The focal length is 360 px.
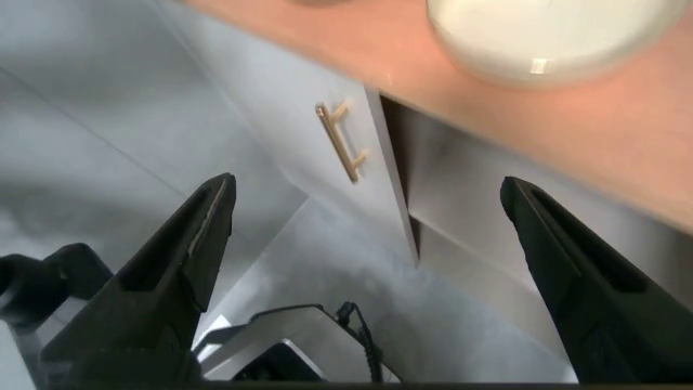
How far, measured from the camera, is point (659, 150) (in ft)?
0.634

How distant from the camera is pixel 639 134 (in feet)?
0.657

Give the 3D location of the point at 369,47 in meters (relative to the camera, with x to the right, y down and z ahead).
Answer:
(0.018, -0.119, 0.284)

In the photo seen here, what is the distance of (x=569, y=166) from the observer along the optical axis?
7.81 inches

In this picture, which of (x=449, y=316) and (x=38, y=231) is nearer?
(x=38, y=231)

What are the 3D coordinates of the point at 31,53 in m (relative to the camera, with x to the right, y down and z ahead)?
(-0.413, -0.185, 0.457)

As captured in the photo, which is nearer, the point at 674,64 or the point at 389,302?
the point at 674,64

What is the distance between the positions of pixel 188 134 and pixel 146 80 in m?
0.130

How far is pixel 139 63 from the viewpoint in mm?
553

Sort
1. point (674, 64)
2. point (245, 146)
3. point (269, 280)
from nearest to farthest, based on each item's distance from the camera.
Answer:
point (674, 64) < point (245, 146) < point (269, 280)

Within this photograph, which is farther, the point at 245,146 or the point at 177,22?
the point at 245,146

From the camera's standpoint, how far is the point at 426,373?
834 millimetres

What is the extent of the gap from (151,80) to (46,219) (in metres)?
0.285

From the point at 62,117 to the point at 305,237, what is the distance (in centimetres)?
68.7

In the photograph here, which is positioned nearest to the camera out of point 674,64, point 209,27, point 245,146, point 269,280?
point 674,64

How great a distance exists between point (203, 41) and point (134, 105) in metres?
0.173

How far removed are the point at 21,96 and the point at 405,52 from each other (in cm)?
52.4

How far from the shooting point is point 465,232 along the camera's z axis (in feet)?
1.901

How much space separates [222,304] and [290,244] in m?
0.291

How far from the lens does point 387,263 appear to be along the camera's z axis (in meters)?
0.972

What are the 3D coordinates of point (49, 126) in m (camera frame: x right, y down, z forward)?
(-0.435, -0.101, 0.509)

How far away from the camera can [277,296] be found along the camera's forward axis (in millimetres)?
1052

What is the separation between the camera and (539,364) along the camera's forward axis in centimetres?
75.9
